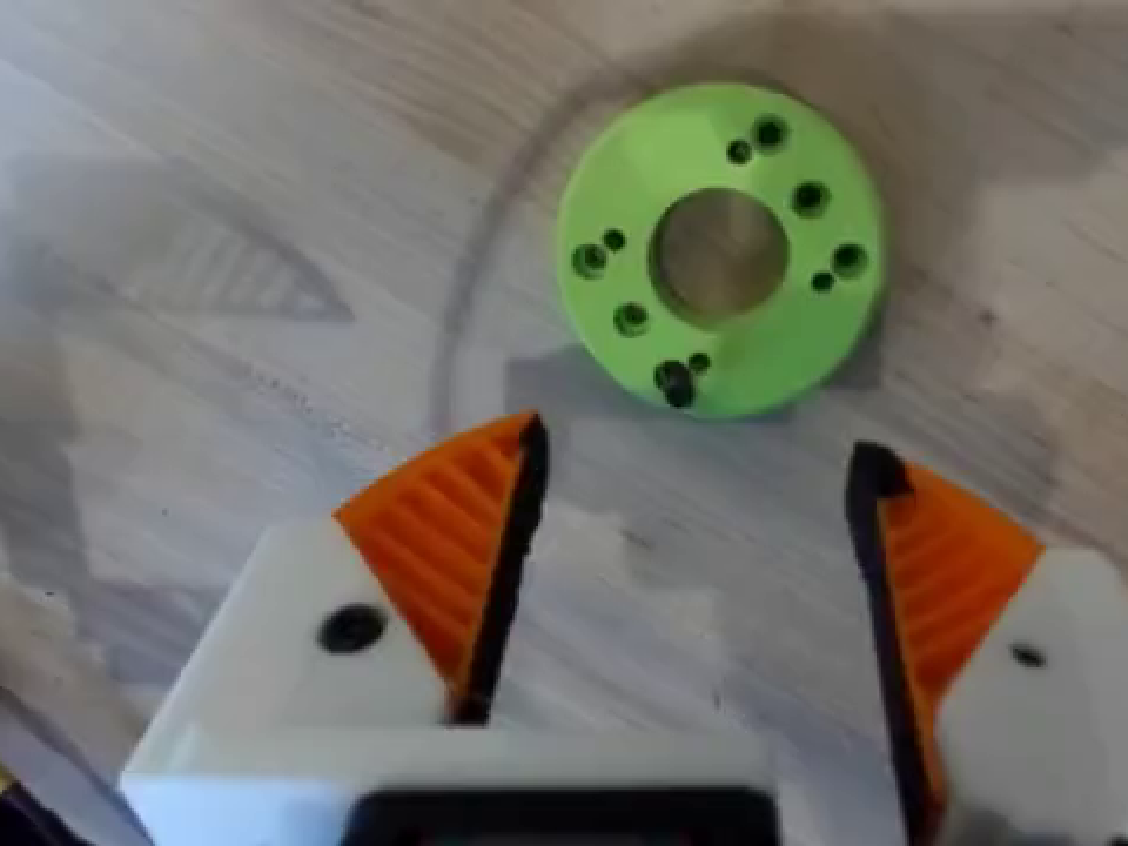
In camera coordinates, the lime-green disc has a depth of 21.7 cm.
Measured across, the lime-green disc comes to 8.5 cm.
